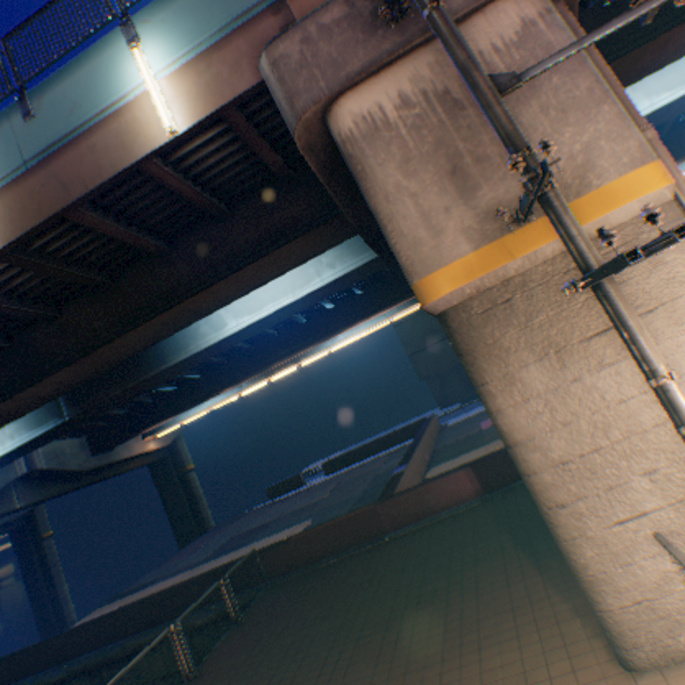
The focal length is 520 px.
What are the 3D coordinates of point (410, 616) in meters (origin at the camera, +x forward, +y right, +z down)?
(10.23, 1.18, 4.91)

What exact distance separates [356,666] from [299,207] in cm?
877

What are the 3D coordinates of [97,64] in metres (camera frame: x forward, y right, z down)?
(8.81, -4.50, -5.11)

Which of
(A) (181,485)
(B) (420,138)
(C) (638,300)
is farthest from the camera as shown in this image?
(A) (181,485)

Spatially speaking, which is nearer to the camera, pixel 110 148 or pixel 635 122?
pixel 635 122

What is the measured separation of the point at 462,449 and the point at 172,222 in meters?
17.5

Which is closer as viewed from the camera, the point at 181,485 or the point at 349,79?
the point at 349,79

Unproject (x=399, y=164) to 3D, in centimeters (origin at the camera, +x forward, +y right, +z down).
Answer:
(689, 74, -241)

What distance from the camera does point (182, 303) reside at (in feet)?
40.5

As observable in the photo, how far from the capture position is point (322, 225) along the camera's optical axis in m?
11.5

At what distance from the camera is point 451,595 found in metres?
10.3

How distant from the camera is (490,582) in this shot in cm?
1015

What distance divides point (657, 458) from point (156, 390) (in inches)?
1106

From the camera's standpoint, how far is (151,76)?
853 cm

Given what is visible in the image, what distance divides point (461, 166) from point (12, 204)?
322 inches

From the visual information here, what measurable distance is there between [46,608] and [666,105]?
52.5 metres

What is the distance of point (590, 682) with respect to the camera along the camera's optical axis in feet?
21.5

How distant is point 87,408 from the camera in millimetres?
18979

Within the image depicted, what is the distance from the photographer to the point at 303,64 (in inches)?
280

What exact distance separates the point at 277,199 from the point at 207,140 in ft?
8.59

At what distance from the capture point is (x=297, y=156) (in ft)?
36.8

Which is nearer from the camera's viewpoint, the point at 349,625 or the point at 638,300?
the point at 638,300

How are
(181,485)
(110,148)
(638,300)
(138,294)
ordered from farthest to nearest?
(181,485) → (138,294) → (110,148) → (638,300)
